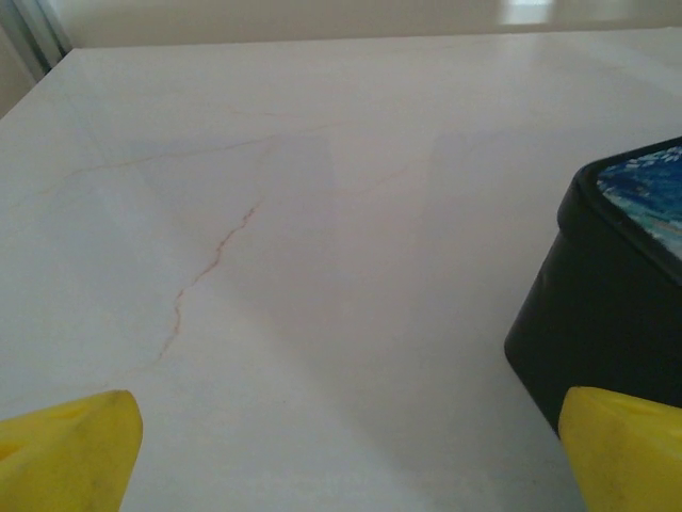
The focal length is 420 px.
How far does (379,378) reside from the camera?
168 mm

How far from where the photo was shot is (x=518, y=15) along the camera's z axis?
0.396m

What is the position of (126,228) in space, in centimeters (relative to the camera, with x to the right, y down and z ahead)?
(-11.9, -1.5, 23.1)

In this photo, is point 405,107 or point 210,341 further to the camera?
point 405,107

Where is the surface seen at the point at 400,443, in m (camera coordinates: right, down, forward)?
(0.021, 0.068, 0.151)

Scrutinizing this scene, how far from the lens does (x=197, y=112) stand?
30.9cm

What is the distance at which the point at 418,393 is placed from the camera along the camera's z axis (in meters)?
0.163

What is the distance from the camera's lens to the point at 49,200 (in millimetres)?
250

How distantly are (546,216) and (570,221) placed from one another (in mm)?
123

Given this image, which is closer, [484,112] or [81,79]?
[484,112]

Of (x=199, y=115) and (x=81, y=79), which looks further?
(x=81, y=79)

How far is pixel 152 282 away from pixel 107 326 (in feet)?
0.094

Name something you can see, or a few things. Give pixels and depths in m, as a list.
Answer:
- starry-night tin [607, 288]: 0.105 m

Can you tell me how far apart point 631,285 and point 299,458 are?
0.118 m

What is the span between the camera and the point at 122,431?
87 mm

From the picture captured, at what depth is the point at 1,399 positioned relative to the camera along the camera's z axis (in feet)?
0.553

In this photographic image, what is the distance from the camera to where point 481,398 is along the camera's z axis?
160mm

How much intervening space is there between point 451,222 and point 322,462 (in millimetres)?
135
